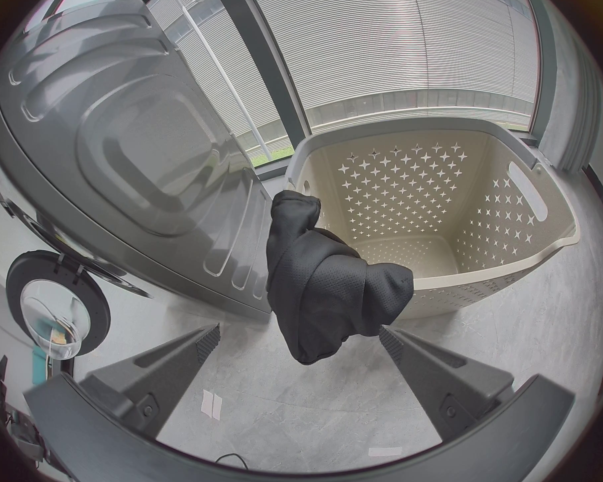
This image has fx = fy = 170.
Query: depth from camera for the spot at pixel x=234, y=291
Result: 33.8 cm
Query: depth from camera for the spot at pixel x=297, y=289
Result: 13.1 cm
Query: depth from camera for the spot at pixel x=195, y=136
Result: 26.6 cm
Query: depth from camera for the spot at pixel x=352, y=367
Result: 35.0 cm
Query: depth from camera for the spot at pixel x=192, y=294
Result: 24.3 cm
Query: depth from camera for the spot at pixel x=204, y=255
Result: 27.7 cm
